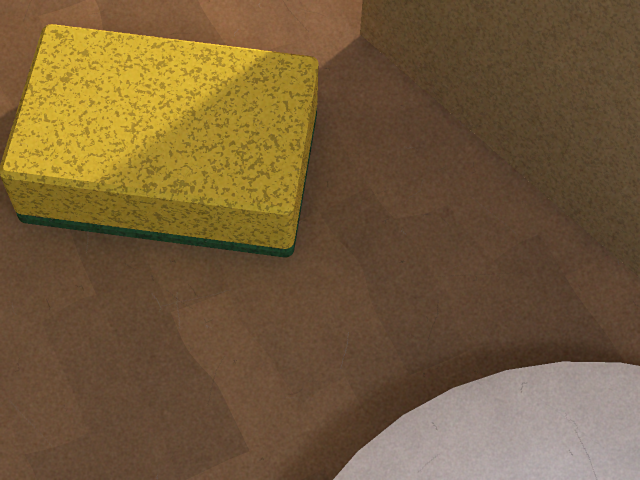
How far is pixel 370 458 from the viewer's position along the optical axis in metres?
0.39

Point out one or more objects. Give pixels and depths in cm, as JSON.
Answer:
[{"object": "sponge", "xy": [163, 140], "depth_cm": 42.2}]

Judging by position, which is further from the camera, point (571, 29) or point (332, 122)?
point (332, 122)

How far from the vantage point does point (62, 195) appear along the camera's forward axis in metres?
0.42

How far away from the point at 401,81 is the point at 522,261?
0.299ft

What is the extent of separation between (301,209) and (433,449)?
109 mm

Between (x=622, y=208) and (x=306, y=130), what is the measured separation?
115 millimetres

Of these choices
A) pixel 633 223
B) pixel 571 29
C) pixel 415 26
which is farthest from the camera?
pixel 415 26

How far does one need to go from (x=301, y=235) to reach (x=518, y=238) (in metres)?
0.08

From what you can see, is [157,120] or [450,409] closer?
[450,409]

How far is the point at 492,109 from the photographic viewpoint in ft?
1.46

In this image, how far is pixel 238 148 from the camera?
0.42m

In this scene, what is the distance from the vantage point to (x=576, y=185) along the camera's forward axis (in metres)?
0.43

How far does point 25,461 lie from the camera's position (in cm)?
40.3

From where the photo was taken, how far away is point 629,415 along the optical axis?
39.9 cm

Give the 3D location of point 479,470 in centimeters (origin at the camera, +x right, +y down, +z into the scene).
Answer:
(5.3, 7.6, 39.3)

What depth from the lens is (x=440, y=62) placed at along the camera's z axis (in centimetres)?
45.2

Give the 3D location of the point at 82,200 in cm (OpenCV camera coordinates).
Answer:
(-8.4, -1.4, 42.2)
